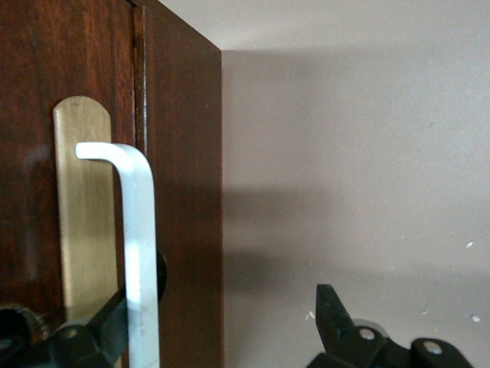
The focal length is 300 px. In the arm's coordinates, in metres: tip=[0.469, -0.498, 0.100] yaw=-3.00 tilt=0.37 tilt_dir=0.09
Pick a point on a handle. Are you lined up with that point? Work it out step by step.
Handle: at (138, 253)
Where the gripper would land: (280, 247)
Offset right in the image ≈ -0.019 m
Offset up in the image ≈ 0.038 m (measured in the arm's xy plane; from this camera angle, the point appears below the landing spot)
Image right, in the arm's axes = (cos(yaw), sin(yaw)) = (cos(-3.00), sin(-3.00)) = (-0.990, -0.141)
Image up, in the arm's axes = (-sin(yaw), cos(yaw)) = (0.141, -0.990)
Move = offset right × image right + offset up × image up = -0.019 × (-0.990, -0.141) + 0.038 × (0.141, -0.990) = (0.024, -0.035) m
Target = tip + move = (0.469, -0.498) + (0.024, -0.035) = (0.493, -0.533) m
Length of the move = √(0.024² + (-0.035)²) = 0.042 m
Lined up (within 0.02 m)? 0.042 ≥ 0.02, so no
